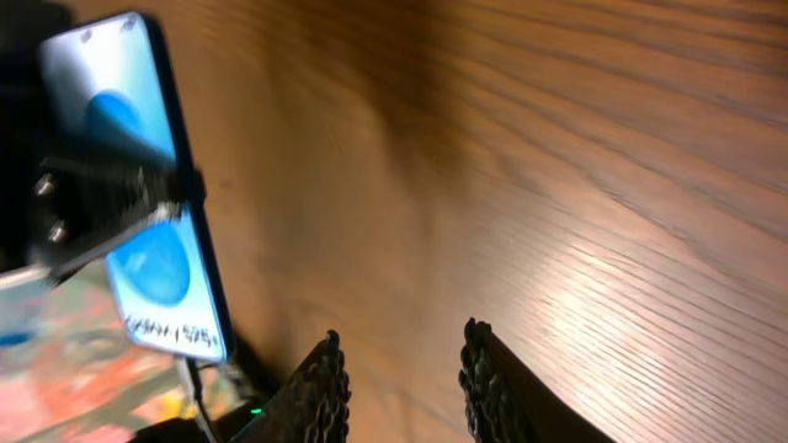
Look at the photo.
the phone left or right of hand ... left
wrist cam up-down from the gripper's centerline to the phone (inches) ... 2 up
the phone distance from viewpoint (inches) ... 6
